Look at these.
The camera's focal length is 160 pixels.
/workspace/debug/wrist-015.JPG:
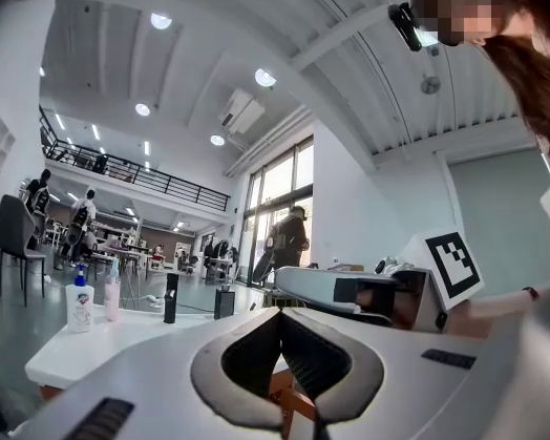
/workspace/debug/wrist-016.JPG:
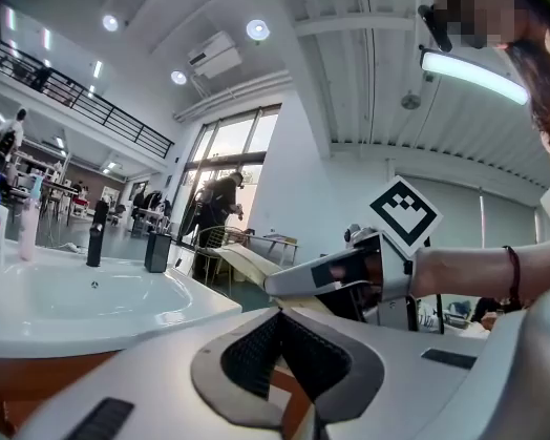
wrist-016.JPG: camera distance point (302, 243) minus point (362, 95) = 0.95 m
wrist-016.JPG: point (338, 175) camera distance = 2.45 m
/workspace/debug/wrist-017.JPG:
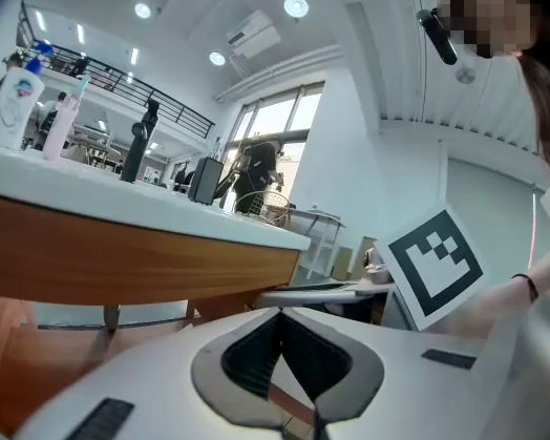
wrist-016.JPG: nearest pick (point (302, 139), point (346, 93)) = point (346, 93)
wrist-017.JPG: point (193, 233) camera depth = 0.14 m
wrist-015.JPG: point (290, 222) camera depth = 2.08 m
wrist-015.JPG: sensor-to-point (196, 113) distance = 5.07 m
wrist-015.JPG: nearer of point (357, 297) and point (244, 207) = point (357, 297)
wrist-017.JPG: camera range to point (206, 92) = 5.07 m
